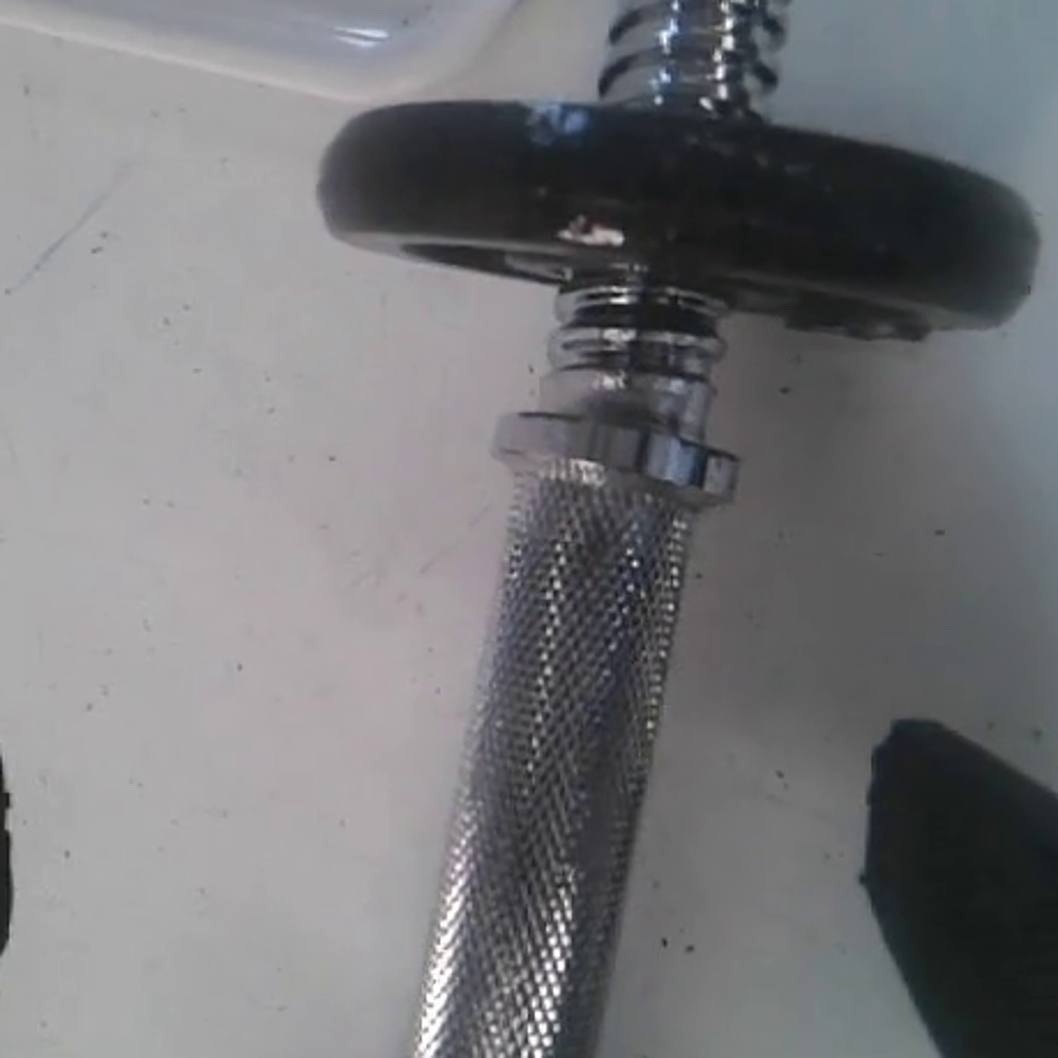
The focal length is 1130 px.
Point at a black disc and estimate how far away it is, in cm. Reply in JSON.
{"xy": [826, 231], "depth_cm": 11.1}
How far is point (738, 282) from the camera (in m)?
0.121
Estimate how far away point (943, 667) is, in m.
0.170
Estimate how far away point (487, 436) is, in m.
0.204
